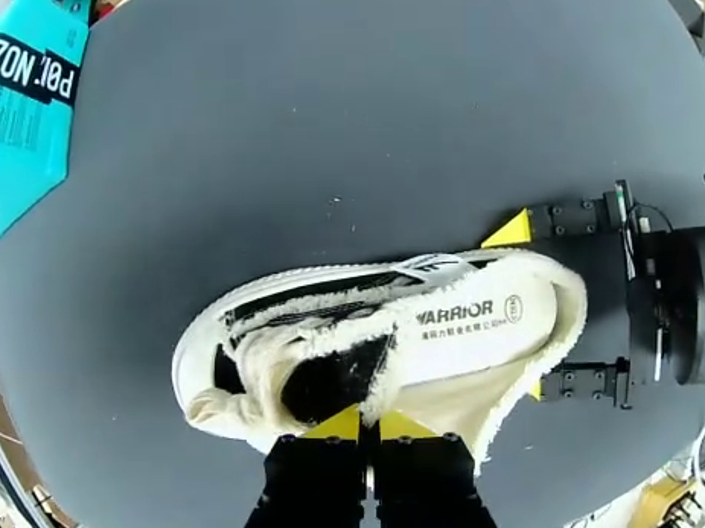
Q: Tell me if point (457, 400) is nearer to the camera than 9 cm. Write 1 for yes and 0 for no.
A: 0
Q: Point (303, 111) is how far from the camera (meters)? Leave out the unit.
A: 0.204
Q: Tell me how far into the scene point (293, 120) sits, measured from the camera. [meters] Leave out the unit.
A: 0.204
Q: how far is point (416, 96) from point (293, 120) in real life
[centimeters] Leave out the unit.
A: 8.6
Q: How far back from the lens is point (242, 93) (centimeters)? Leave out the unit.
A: 20.6
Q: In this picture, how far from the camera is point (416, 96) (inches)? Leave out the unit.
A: 7.8
